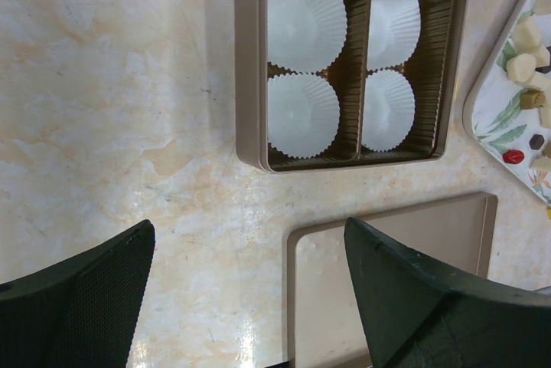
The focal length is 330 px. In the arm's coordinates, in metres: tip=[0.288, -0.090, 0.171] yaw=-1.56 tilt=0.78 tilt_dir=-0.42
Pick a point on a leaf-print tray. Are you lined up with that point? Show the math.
Leaf-print tray: pixel (502, 126)
Going straight down, the gripper lands at: (181, 177)
Error right in the image: about 0.422 m
Error up in the image: about 0.044 m
Image right, in the arm's axes = (cos(yaw), sin(yaw)) = (cos(-1.56), sin(-1.56)) = (0.011, -1.000)
Image up, in the arm's axes = (-sin(yaw), cos(yaw)) = (1.000, 0.011)
Move = error right * image right + error up * image up = 0.422 * (0.011, -1.000) + 0.044 * (1.000, 0.011) = (0.049, -0.422) m
Goal = tip + move = (0.288, -0.090) + (0.049, -0.422) = (0.337, -0.512) m
Distance to move = sqrt(0.049^2 + (-0.422)^2) = 0.425 m
Lined up (within 0.02 m)? 0.425 >= 0.02, so no
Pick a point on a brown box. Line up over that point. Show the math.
Brown box: pixel (427, 69)
Going straight down, the gripper lands at: (181, 177)
Error right in the image: about 0.239 m
Error up in the image: about 0.099 m
Image right, in the arm's axes = (cos(yaw), sin(yaw)) = (cos(-1.56), sin(-1.56)) = (0.011, -1.000)
Image up, in the arm's axes = (-sin(yaw), cos(yaw)) = (1.000, 0.011)
Move = error right * image right + error up * image up = 0.239 * (0.011, -1.000) + 0.099 * (1.000, 0.011) = (0.102, -0.238) m
Goal = tip + move = (0.288, -0.090) + (0.102, -0.238) = (0.390, -0.328) m
Distance to move = sqrt(0.102^2 + (-0.238)^2) = 0.259 m
Lined up before the move (within 0.02 m)? 0.259 >= 0.02, so no
